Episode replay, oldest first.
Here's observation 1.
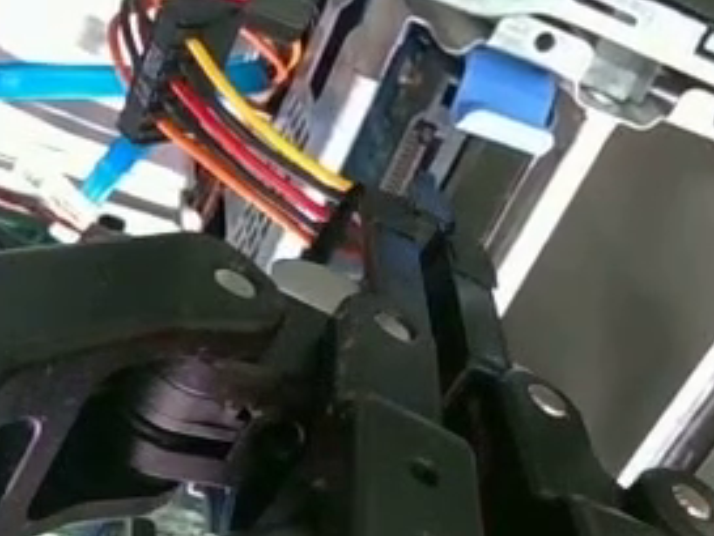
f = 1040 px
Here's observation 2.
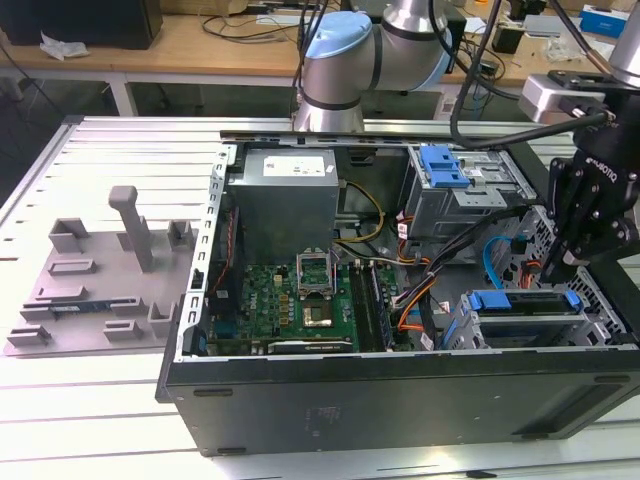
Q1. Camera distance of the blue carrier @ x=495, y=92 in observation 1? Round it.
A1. Its depth is about 7 inches.

